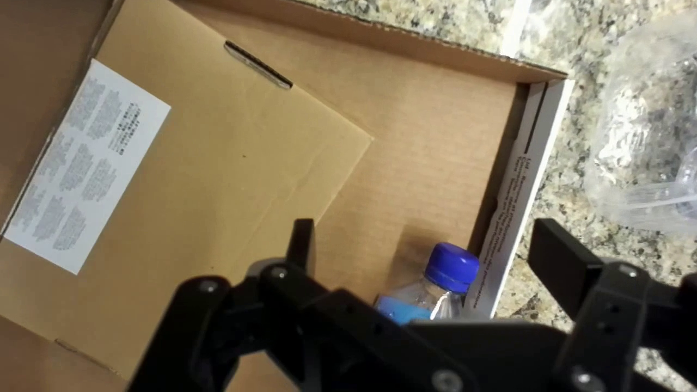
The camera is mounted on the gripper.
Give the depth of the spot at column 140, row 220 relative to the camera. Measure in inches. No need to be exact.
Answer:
around 10 in
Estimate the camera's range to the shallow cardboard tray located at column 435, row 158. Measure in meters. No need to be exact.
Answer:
around 0.27 m
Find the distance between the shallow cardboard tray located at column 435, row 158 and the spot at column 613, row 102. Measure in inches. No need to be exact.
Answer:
around 5 in
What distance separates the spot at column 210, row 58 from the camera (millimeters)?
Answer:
around 231 mm
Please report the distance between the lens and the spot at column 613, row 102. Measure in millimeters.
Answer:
around 271 mm
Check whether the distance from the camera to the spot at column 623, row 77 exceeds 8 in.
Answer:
yep
